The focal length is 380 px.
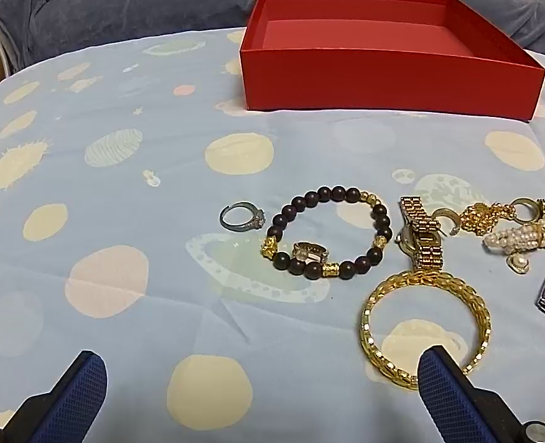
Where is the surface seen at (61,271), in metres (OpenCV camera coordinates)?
(-0.117, 0.026, 0.190)

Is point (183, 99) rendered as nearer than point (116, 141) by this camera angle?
No

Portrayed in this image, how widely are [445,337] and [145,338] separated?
0.132 meters

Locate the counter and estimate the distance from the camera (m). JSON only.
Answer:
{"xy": [138, 178], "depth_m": 0.241}

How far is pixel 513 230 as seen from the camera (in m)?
0.181

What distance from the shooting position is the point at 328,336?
0.513 feet

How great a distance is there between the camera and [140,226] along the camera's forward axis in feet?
0.688

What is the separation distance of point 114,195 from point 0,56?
1078 millimetres

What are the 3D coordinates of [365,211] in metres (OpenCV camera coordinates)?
(0.051, -0.006, 0.206)

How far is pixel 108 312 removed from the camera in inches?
6.71

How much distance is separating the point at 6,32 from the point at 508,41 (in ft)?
4.138

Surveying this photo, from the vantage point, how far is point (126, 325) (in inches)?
6.50

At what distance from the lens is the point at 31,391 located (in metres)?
0.141

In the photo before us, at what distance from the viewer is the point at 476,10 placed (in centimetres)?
70.5

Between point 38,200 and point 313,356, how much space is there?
21.5 cm

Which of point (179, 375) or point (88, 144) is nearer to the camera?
point (179, 375)

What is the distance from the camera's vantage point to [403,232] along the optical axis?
0.624 ft

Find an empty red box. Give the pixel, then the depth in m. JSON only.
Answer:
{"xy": [387, 78], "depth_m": 0.257}

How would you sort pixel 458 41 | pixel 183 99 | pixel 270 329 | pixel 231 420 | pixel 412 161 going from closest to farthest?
1. pixel 231 420
2. pixel 270 329
3. pixel 412 161
4. pixel 183 99
5. pixel 458 41
